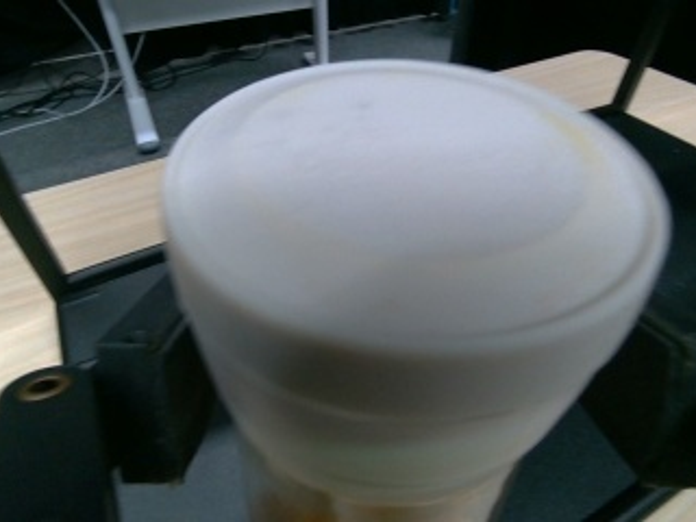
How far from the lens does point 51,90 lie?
175.9 centimetres

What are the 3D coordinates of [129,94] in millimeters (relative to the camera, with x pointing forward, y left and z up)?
(1679, 780, 594)

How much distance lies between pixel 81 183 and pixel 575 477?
345 millimetres

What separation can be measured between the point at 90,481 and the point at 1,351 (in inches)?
9.11

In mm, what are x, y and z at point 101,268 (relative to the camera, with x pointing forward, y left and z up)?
(246, 129, -4)

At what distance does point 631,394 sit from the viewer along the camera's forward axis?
80 mm

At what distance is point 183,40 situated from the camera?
1915mm

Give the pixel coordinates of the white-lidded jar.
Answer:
(414, 272)

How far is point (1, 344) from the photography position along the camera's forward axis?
0.23m

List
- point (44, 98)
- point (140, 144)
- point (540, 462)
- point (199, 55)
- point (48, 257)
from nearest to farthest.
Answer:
point (540, 462) → point (48, 257) → point (140, 144) → point (44, 98) → point (199, 55)

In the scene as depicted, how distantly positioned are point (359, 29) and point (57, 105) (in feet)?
4.59

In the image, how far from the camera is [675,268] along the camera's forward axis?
9.73 inches

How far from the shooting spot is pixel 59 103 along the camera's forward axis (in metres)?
1.77

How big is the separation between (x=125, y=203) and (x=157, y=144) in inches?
53.50

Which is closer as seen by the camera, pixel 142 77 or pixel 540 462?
pixel 540 462

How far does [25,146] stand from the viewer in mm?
1557

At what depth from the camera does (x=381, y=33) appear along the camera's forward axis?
2303 mm

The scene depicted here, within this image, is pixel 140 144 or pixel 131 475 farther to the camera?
pixel 140 144
